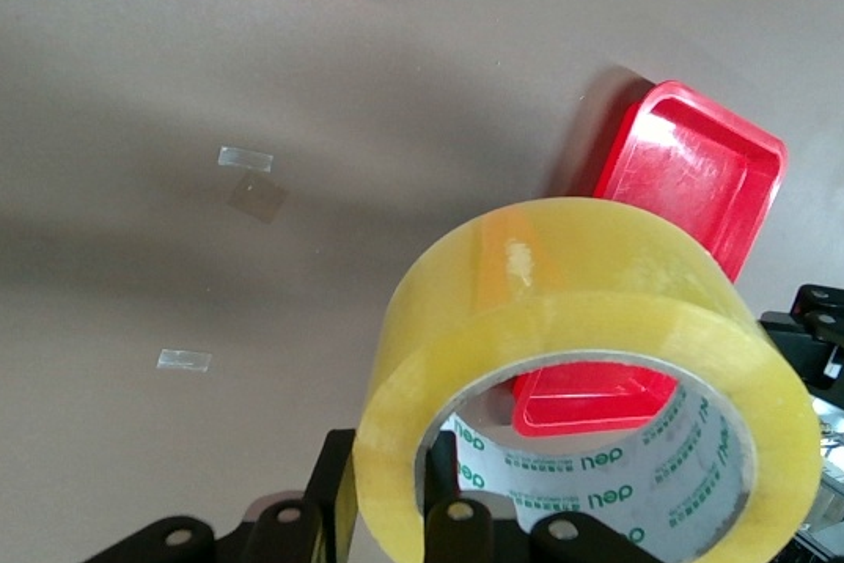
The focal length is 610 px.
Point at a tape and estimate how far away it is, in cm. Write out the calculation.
Position in the image: (547, 282)
Opposite edges: (372, 378), (810, 406)
Size in pixels = √((810 - 372)² + (406 - 378)²) = 439 px
Actual size ≈ 9.3 cm
Distance = focal length · actual size / size in pixels = 610 · 9.3 / 439 = 12.9 cm
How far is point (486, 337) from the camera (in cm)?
12.3
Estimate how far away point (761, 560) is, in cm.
14.7
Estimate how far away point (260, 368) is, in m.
0.415
